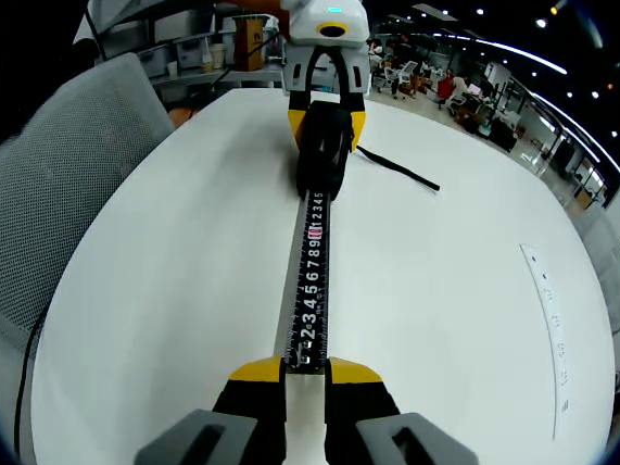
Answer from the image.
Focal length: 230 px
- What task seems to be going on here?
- Pulling out a tape measure with two grippers
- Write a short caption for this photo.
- Two grippers holding a black tape measure over a white table
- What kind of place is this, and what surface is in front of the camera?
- It's a white tabletop in a large open office or workshop space.
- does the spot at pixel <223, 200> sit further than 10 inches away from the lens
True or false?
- False.
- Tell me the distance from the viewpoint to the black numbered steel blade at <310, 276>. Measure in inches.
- The camera is separated from the black numbered steel blade at <310, 276> by 6.0 inches.
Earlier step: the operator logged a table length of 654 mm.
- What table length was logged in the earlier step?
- The logged table length was 654 mm.
